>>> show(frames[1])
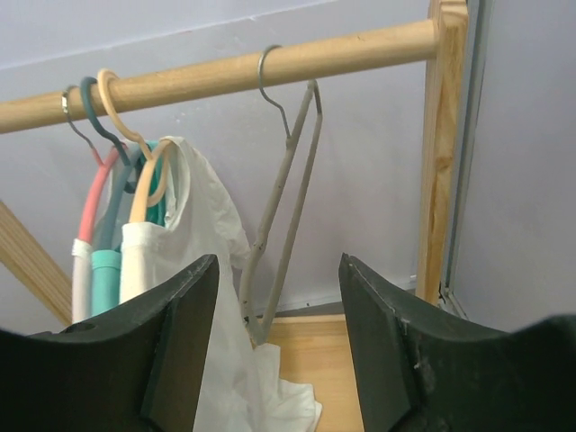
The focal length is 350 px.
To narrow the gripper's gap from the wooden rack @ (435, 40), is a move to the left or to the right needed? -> Right.
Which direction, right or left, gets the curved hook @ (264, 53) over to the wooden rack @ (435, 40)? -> Right.
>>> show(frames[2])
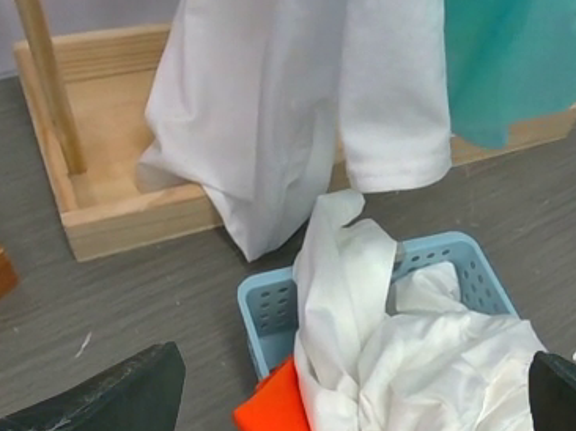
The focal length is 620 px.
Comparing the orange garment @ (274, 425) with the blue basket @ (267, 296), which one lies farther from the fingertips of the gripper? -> The blue basket.
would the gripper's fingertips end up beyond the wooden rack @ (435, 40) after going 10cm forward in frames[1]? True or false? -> False.
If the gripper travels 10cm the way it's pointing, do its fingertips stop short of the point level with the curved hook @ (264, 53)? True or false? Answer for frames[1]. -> True.
